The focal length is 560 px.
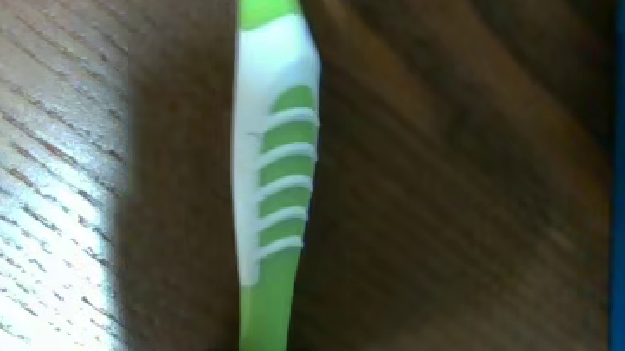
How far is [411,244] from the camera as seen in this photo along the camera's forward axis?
97 millimetres

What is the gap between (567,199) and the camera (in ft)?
0.322

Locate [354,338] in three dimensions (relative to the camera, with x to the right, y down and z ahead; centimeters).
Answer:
(0.7, 2.9, 10.1)

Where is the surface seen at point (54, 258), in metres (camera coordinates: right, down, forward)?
(-0.044, 0.014, 0.091)

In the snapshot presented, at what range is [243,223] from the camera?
0.090 m

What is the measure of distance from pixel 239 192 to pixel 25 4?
4.4 cm

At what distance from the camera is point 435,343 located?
0.103m

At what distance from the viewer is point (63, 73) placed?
84mm

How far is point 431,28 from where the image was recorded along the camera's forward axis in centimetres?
8.8

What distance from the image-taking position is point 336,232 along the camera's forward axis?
0.095 m

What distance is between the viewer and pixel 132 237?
0.091 meters

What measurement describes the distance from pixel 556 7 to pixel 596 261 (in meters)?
0.043

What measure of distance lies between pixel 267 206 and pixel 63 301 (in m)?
0.040

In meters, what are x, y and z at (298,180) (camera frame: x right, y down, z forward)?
(-0.002, 0.001, 0.088)

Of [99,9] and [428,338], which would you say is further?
[428,338]

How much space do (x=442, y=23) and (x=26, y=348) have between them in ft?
0.291

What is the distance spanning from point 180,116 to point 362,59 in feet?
0.097

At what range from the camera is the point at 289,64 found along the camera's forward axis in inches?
3.30

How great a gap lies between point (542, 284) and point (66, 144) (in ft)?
0.274
